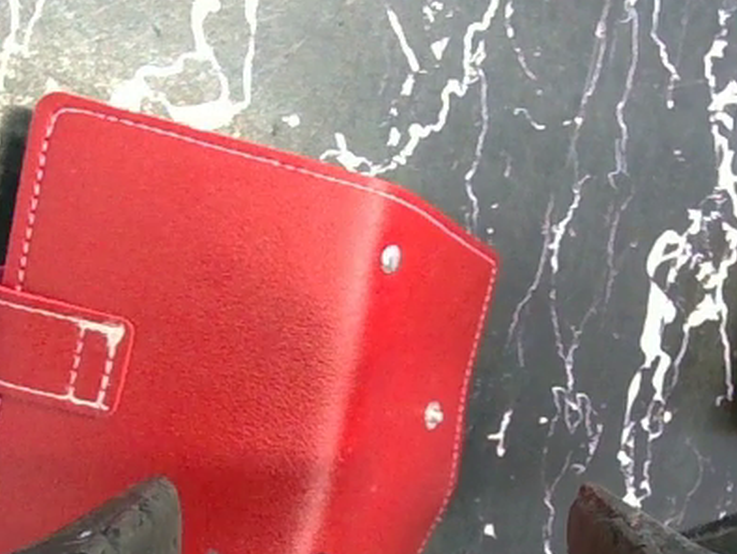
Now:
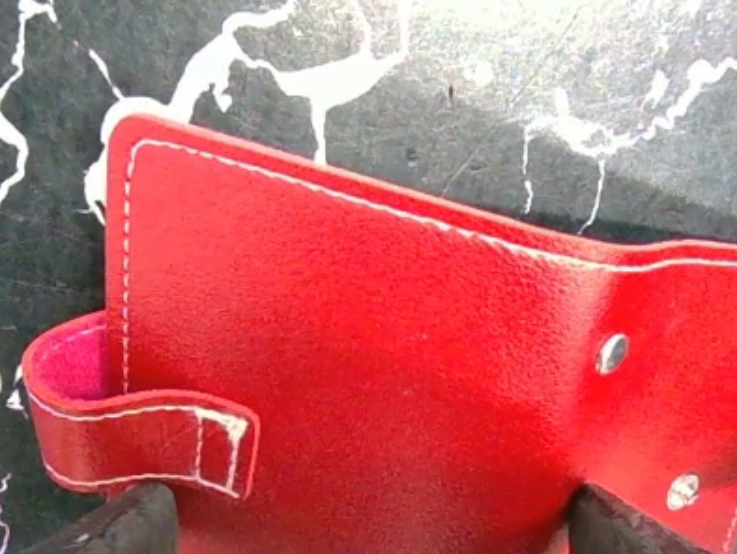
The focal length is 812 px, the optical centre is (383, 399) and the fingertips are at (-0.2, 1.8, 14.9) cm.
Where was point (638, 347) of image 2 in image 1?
[404, 262]
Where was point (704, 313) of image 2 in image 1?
[436, 261]
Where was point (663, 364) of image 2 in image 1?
[416, 290]
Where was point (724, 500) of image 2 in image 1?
[452, 429]
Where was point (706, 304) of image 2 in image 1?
[437, 255]
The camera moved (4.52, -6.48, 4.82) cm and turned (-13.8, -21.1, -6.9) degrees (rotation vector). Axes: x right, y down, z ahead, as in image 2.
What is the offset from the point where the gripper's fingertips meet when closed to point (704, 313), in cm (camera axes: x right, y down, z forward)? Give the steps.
In image 1: (436, 261)
Lens distortion: small
With the camera's turn undone = (436, 261) rotated by (13.8, 21.1, 6.9) degrees = (811, 47)
Shift in y = 47 - 313 = -266 px
Pixels from centre = 47 - 399 = -352 px
Depth = (focal length × move down - pixels from centre × move ahead) / shift = (812 × (-6.48) - (-352) × 4.82) / (-266) = (-5261.76 - (-1696.64)) / (-266) = -3565.12 / (-266) = 13.4 cm
Right of the camera = (x - centre x) × depth / focal length = (704 - 383) × 13.4 / 812 = 5.3 cm
Down from the camera = (y - centre y) × depth / focal length = (313 - 399) × 13.4 / 812 = -1.4 cm
From the fingertips = (right, down, depth) - fingertips = (5.3, -1.4, 13.4) - (-0.2, 1.8, 14.9) = (5.5, -3.2, -1.5) cm
If I closed now, would that point be between the fingertips? no
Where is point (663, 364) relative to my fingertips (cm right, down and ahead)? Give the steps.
In image 1: (416, 290)
Lens distortion: small
With the camera's turn undone = (416, 290) rotated by (13.8, 21.1, 6.9) degrees = (778, 83)
Shift in y = 83 - 364 = -281 px
Pixels from centre = 83 - 399 = -316 px
Depth = (focal length × move down - pixels from centre × move ahead) / shift = (812 × (-6.48) - (-316) × 4.82) / (-281) = (-5261.76 - (-1523.12)) / (-281) = -3738.64 / (-281) = 13.3 cm
Right of the camera = (x - centre x) × depth / focal length = (663 - 383) × 13.3 / 812 = 4.6 cm
Down from the camera = (y - centre y) × depth / focal length = (364 - 399) × 13.3 / 812 = -0.6 cm
From the fingertips = (right, down, depth) - fingertips = (4.6, -0.6, 13.3) - (-0.2, 1.8, 14.9) = (4.8, -2.4, -1.6) cm
If I closed now, would that point be between the fingertips? no
